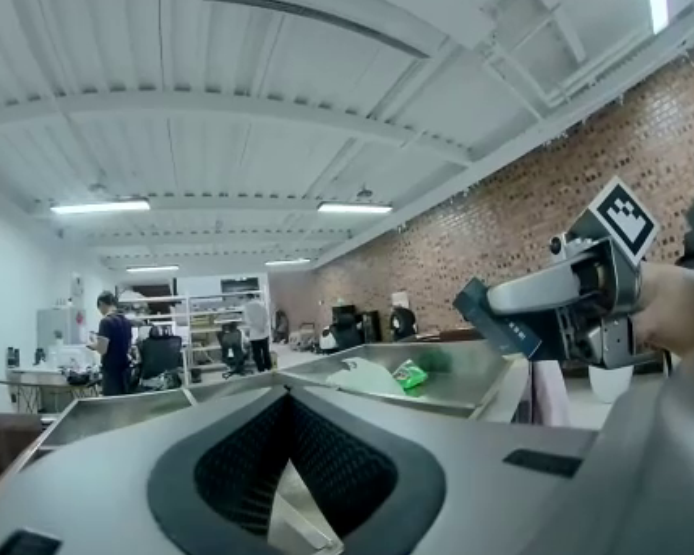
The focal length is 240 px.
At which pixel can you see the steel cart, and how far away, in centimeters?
[456,369], 58.4 centimeters

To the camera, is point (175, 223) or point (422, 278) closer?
point (175, 223)

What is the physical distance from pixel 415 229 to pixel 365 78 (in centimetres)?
304.9

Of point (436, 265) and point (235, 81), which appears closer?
point (235, 81)

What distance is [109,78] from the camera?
2.907 feet

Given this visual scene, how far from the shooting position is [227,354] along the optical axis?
11.492 feet

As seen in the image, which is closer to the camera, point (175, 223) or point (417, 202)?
point (175, 223)

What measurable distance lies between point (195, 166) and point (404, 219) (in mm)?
3511

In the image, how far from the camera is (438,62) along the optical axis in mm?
1606

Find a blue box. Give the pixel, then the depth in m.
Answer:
[500,320], 0.200 m

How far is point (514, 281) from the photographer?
18.3 centimetres

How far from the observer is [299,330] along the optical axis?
480.0 cm

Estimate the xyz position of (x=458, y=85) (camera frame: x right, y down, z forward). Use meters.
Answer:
(1.155, -1.806, 1.962)

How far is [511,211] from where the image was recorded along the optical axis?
3.382 metres

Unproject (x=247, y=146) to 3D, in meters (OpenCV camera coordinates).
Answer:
(-0.987, -1.364, 2.182)

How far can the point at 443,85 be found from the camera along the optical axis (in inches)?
76.97

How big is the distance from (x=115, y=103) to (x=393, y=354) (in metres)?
2.287

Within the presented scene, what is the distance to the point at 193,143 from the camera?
1.872 m

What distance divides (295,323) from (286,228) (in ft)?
6.275
